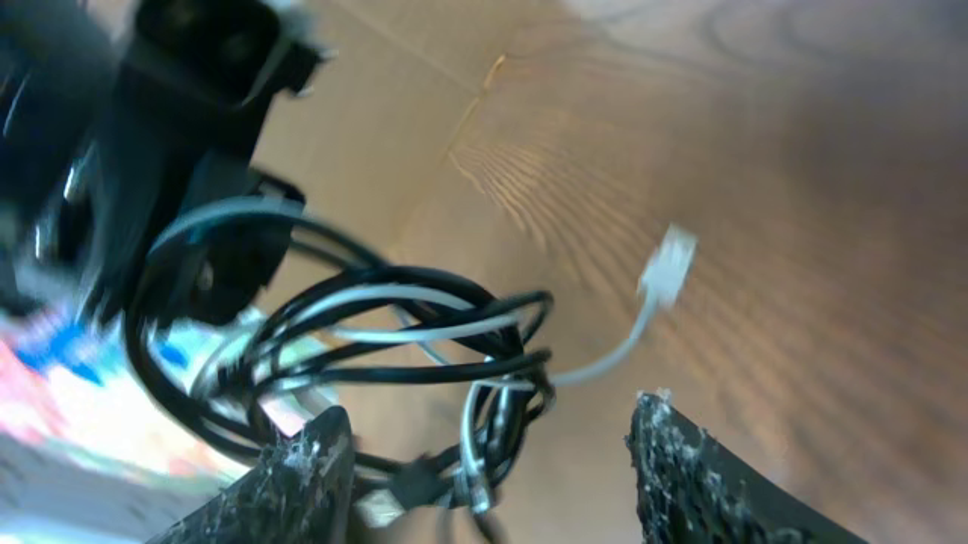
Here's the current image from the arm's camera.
To line up with the white plug at 670,262, the gripper must shift right.
The z-distance from the camera to the white plug at 670,262 is 13.6 inches.
